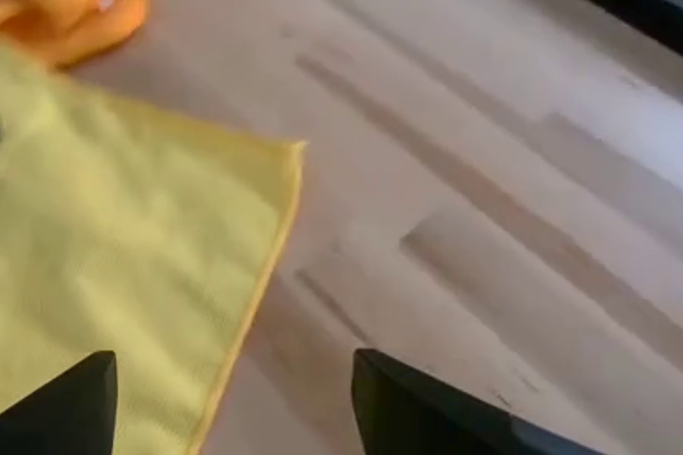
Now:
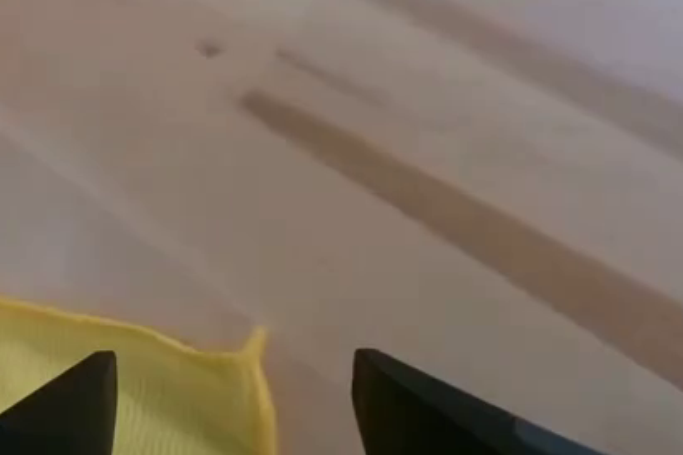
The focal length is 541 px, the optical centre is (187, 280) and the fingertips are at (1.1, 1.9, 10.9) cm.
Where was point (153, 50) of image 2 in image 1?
[257, 29]
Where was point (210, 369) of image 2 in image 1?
[270, 151]
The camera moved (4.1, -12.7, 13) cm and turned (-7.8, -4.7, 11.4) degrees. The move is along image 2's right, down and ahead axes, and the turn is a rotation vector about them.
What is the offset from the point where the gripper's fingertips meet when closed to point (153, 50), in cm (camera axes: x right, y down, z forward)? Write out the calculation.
In image 1: (257, 29)
Lens distortion: small
With the camera's turn undone = (257, 29) rotated by (7.8, 4.7, -11.4) degrees = (246, -85)
Parallax in y = -85 - 50 = -135 px
Pixels from centre = -85 - 280 = -365 px
Depth = (focal length * move down - pixels from centre * move ahead) / parallax = (541 * (-12.7) - (-365) * 13) / (-135) = (-6870.7 - (-4745)) / (-135) = -2125.7 / (-135) = 15.7 cm
Right of the camera = (x - centre x) * depth / focal length = (153 - 187) * 15.7 / 541 = -1.0 cm
Down from the camera = (y - centre y) * depth / focal length = (50 - 280) * 15.7 / 541 = -6.7 cm
Offset = (right, down, depth) - fingertips = (-1.0, -6.7, 15.7) - (1.1, 1.9, 10.9) = (-2.1, -8.6, 4.8) cm
Between the fingers? no
